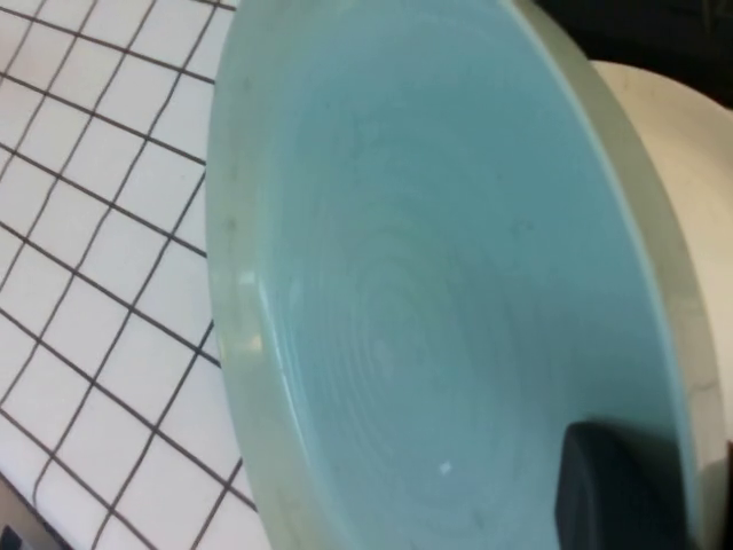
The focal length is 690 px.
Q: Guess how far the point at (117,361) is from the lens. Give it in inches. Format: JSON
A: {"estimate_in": 14.4}
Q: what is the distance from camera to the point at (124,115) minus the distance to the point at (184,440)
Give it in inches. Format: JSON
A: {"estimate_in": 2.1}
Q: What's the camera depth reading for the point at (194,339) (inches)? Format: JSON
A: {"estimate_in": 13.7}
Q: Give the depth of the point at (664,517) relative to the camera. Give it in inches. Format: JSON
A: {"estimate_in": 3.3}
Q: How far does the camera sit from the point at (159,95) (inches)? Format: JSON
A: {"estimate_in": 15.1}
